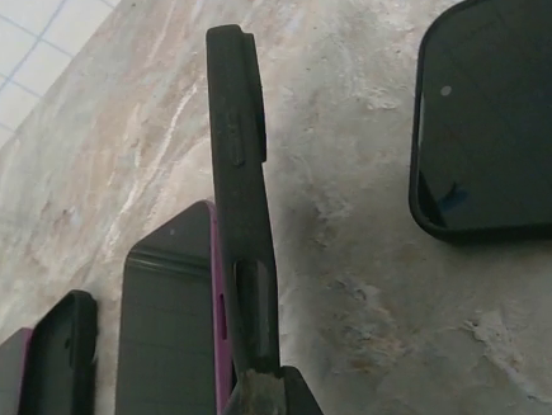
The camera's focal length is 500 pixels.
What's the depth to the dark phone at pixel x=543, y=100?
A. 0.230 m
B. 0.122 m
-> B
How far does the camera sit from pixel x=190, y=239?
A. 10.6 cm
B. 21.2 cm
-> B
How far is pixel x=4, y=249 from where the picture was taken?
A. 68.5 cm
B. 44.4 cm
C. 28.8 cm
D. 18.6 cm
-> B
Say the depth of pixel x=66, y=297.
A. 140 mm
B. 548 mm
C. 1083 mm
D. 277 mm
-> D
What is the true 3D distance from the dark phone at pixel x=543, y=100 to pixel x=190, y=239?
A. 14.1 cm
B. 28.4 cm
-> A
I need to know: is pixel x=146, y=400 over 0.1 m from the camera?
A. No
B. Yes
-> B
